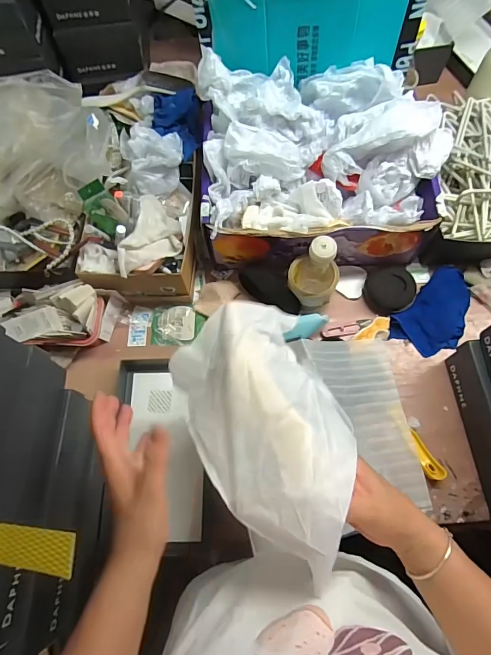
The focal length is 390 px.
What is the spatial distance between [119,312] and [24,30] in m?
0.518

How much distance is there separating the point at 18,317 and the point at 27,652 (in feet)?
1.554

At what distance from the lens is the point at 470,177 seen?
2.267 ft

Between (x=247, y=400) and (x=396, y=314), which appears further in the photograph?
(x=396, y=314)

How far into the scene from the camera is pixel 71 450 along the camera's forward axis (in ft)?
1.668

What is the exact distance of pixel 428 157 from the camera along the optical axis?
62.6 cm

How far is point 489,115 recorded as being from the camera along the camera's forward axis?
27.95 inches

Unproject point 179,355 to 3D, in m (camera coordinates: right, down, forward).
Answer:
(-0.077, 0.033, 0.454)

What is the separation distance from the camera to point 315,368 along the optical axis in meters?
0.597

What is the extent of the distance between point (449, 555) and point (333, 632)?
5.29 inches

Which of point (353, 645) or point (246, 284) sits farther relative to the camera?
point (246, 284)

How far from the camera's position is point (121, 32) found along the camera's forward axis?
0.792 m

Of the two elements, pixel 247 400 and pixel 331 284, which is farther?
pixel 331 284

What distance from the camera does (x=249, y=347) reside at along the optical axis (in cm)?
39.4

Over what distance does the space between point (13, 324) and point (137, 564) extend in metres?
0.503

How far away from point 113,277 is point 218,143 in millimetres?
286

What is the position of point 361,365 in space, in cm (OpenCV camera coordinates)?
(19.8, 6.4, 65.5)

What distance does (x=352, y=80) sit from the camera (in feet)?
2.102

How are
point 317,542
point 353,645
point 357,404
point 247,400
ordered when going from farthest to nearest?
point 357,404 > point 247,400 > point 317,542 > point 353,645

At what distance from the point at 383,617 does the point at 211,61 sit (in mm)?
762

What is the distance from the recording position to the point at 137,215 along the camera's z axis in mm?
675

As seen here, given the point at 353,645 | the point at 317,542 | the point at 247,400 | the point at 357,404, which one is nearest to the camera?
the point at 353,645

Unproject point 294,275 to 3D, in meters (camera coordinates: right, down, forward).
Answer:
(0.090, -0.095, 0.700)
